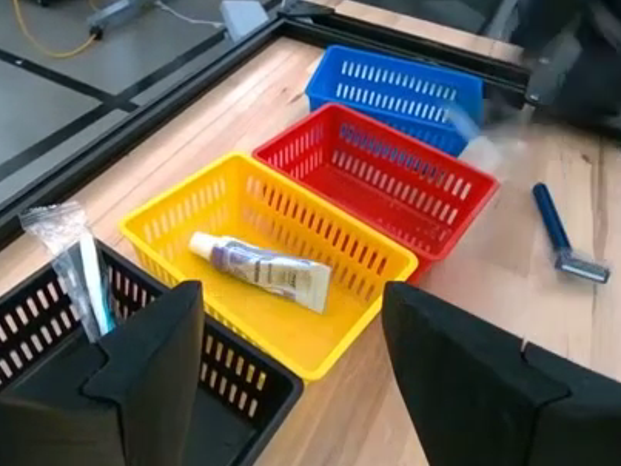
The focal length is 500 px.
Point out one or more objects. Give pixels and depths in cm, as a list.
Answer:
- wrapped toothbrush [80,269]: 26.2 cm
- yellow basket [218,207]: 36.1 cm
- black basket [17,346]: 25.9 cm

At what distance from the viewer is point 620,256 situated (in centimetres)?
43.2

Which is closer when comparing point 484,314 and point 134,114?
point 484,314

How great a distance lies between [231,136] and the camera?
1.540 feet

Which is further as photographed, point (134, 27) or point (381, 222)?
point (134, 27)

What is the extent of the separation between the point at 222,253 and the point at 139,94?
1.921 meters

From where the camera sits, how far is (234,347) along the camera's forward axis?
0.827ft

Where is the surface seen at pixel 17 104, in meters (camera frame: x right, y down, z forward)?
(-1.167, -0.514, 1.848)

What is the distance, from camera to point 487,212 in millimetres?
447

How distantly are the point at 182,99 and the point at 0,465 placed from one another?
0.484 m

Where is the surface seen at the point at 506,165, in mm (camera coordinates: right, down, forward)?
(186, -65, 503)

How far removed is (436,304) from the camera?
0.093m

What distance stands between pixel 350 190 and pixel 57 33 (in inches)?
97.25

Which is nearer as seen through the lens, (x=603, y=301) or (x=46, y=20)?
(x=603, y=301)

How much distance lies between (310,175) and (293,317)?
145mm

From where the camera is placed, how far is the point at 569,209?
468 millimetres

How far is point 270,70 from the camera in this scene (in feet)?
1.876

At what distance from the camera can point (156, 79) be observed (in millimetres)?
2142
